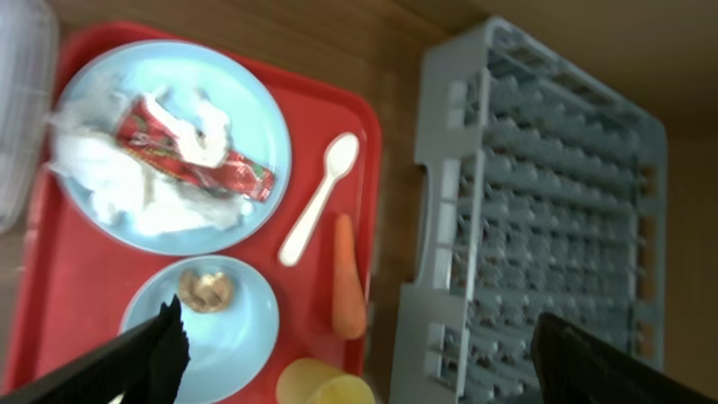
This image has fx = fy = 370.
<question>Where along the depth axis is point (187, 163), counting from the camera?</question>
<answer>31.5 centimetres</answer>
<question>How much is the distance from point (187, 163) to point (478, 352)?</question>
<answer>42.0 centimetres</answer>
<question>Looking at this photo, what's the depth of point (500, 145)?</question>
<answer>50.6 centimetres</answer>
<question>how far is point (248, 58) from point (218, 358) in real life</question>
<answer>29.3 centimetres</answer>
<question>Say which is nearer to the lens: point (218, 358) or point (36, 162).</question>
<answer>point (36, 162)</answer>
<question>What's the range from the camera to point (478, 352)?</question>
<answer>48.1 centimetres</answer>
